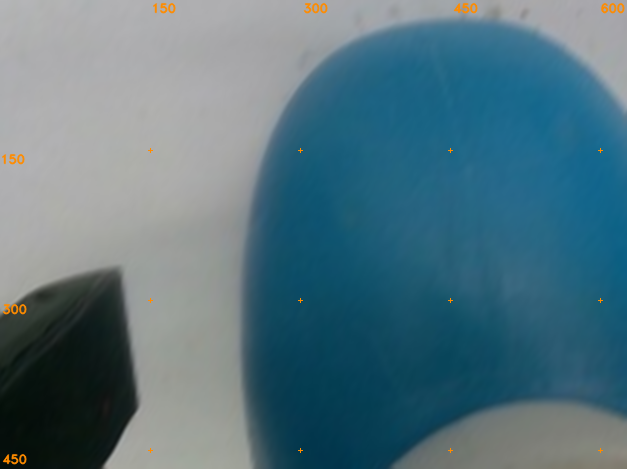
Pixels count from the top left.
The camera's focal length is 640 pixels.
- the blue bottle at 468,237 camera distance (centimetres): 7.4
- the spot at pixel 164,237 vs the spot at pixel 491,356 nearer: spot at pixel 491,356
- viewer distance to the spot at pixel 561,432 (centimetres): 6.2
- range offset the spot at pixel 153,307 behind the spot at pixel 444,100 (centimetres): 16.5
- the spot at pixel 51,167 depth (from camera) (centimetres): 24.1
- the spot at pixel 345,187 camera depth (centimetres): 7.9
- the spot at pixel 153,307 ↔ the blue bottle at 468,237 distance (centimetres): 19.5
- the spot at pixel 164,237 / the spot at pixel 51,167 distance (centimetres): 4.8
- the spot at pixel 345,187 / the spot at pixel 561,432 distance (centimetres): 3.8
